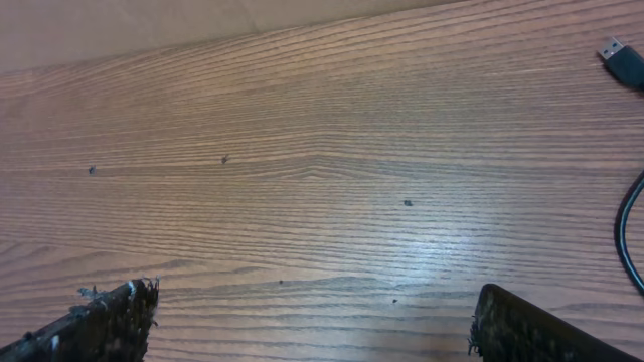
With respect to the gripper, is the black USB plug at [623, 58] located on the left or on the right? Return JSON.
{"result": "right"}

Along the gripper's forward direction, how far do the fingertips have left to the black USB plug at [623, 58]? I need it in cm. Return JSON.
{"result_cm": 18.4}

